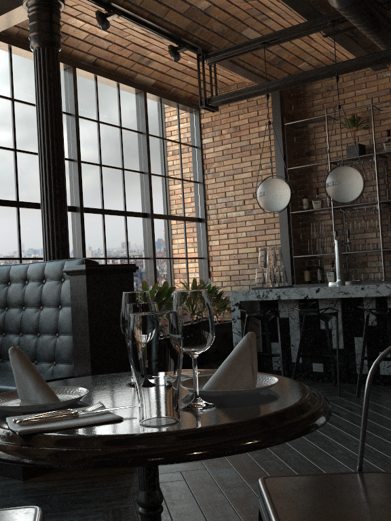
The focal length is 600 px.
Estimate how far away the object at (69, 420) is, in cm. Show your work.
Edges: (7, 424), (133, 406)
Physical size ≈ 25.5 cm
Apparent size = √((133 - 7)² + (424 - 406)²) = 127 px
Depth = focal length · physical size / apparent size = 600 · 25.5 / 127 = 120.5 cm
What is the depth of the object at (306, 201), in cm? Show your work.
Edges: (305, 189), (305, 210)
Physical size ≈ 27.7 cm
Apparent size = 210 - 189 = 21 px
Depth = focal length · physical size / apparent size = 600 · 27.7 / 21 = 791.4 cm
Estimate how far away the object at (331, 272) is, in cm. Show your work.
Edges: (331, 261), (332, 282)
Physical size ≈ 26.6 cm
Apparent size = √((332 - 331)² + (282 - 261)²) = 21 px
Depth = focal length · physical size / apparent size = 600 · 26.6 / 21 = 760.0 cm
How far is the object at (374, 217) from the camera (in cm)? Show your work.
Edges: (375, 206), (375, 228)
Physical size ≈ 25.9 cm
Apparent size = 228 - 206 = 22 px
Depth = focal length · physical size / apparent size = 600 · 25.9 / 22 = 706.4 cm
